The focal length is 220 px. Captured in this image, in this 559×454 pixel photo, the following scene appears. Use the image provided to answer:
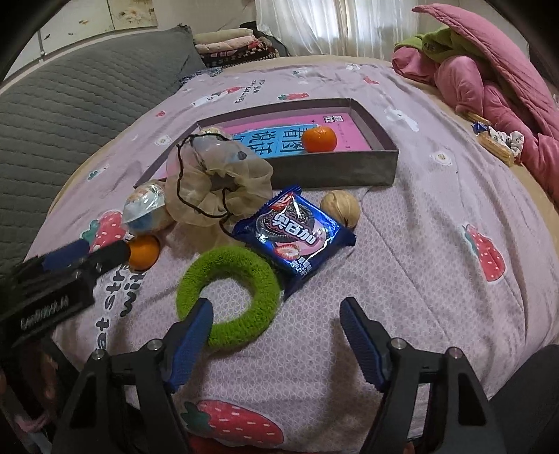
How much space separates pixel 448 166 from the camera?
0.667 ft

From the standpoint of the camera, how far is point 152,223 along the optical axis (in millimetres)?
174

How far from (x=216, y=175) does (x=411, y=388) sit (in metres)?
0.184

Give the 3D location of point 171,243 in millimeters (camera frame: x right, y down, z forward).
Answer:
(-105, -1, 196)

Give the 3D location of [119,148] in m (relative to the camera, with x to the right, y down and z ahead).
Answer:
(-0.454, -0.275, 0.447)

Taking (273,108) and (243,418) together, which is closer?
(243,418)

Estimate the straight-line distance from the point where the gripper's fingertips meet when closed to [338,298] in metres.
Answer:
0.042

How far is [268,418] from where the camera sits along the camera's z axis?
10.6 centimetres

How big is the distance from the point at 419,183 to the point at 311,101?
255 mm

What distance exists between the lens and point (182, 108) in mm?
524

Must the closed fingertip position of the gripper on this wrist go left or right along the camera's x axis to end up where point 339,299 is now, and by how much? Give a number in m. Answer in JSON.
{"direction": "right", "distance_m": 0.041}

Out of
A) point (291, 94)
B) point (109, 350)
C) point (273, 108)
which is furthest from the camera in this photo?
point (291, 94)

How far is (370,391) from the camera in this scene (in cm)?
9.9

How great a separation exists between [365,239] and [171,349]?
15.2 cm

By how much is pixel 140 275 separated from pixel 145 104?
1.104 metres

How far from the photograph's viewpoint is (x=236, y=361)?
121 mm

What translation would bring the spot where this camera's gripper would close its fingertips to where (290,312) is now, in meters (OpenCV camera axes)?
(0.008, 0.009, 0.008)

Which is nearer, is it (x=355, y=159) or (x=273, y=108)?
(x=355, y=159)

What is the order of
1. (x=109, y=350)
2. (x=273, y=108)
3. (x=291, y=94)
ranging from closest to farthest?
(x=109, y=350) → (x=273, y=108) → (x=291, y=94)

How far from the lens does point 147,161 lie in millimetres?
335

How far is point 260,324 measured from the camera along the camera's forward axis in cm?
11.9

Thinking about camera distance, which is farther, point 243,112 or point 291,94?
point 291,94

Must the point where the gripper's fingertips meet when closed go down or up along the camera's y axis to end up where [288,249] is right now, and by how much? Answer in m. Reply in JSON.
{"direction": "up", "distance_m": 0.033}

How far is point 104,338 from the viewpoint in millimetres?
141

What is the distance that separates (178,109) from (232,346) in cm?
69.5

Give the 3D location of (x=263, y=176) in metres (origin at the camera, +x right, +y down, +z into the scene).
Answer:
(-0.011, -0.054, 0.165)

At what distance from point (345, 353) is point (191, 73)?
180.0 cm
